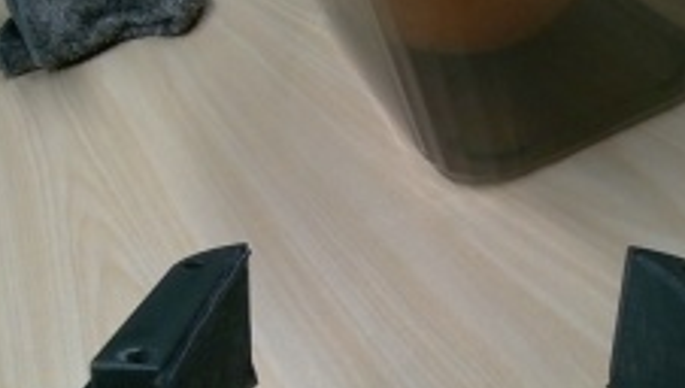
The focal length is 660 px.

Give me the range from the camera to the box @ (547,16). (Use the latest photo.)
198 mm
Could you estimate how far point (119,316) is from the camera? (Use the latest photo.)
254 mm
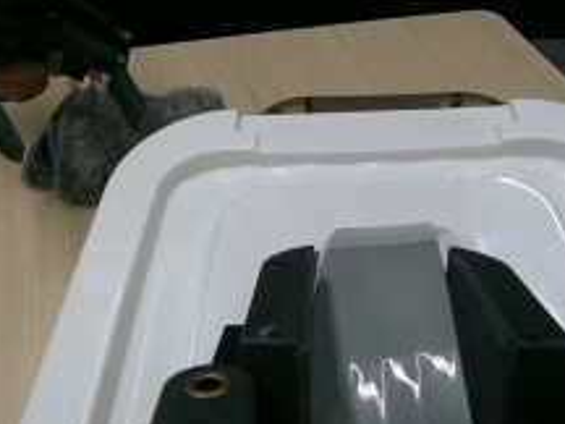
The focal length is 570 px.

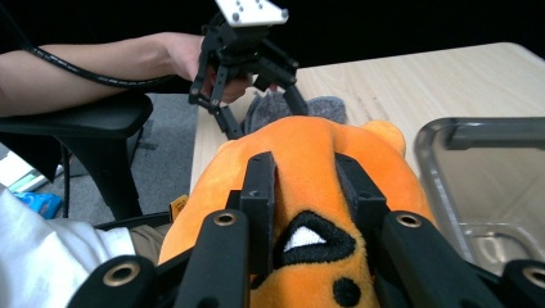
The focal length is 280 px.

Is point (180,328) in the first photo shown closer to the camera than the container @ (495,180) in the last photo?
Yes
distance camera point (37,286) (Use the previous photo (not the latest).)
409 mm
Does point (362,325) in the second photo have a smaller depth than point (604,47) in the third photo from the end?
Yes
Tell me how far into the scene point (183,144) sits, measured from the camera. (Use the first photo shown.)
331 mm
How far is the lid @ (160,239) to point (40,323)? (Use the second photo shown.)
262 mm
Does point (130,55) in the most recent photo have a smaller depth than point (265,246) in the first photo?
No
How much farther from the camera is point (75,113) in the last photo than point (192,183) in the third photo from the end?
71 mm
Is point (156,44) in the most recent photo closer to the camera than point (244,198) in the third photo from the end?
No
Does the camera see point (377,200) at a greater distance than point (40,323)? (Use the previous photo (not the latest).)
No
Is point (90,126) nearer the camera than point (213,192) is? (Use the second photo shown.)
No
